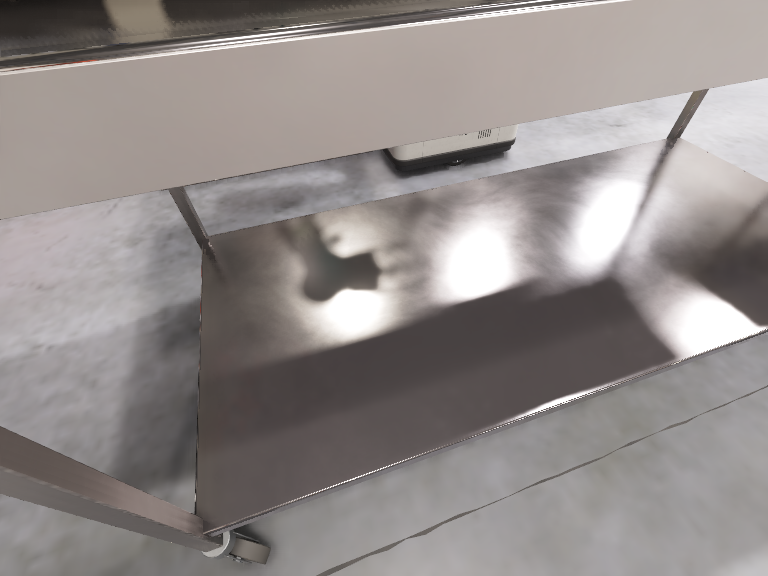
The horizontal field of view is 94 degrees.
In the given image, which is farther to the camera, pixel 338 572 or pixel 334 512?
pixel 334 512

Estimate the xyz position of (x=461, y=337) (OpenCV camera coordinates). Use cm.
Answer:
(17.9, 11.5, 82.5)

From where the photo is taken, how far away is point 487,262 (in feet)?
3.236

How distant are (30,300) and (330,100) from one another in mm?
1690

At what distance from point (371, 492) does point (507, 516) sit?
31.1 cm

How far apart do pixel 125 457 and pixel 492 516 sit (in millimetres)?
913

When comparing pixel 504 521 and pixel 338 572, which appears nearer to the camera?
pixel 338 572

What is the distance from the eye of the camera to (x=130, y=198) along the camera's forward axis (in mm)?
1696

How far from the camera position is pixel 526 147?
1.917 m

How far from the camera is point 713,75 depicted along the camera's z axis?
19.4cm

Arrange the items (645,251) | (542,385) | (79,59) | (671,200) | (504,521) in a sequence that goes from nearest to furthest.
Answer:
(79,59), (542,385), (504,521), (645,251), (671,200)

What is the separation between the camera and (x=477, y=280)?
94.2cm

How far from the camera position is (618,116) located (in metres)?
2.136

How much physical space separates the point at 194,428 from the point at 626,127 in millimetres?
2538

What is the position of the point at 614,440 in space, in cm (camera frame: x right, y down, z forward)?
(58.4, 38.6, 90.2)

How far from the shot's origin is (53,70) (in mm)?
111

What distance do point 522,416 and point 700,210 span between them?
3.166ft

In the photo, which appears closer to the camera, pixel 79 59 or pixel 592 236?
pixel 79 59

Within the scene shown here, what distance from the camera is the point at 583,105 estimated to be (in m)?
0.182

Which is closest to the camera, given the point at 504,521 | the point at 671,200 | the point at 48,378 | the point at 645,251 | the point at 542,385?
the point at 542,385

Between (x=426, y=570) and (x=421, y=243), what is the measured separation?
2.562 ft

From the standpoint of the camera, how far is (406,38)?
0.135m

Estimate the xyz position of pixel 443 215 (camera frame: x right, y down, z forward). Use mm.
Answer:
(189, -231, 1133)
